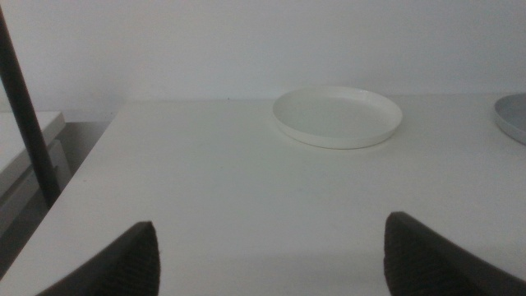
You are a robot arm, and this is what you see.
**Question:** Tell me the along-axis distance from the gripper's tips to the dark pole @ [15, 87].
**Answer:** Approximately 0.283 m.

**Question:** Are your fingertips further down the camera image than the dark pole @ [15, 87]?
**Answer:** Yes.

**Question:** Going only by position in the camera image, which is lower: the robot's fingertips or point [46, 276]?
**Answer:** In the camera image, point [46, 276] appears lower than the robot's fingertips.

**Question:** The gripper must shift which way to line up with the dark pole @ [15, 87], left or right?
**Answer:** For the dark pole @ [15, 87], it's left.

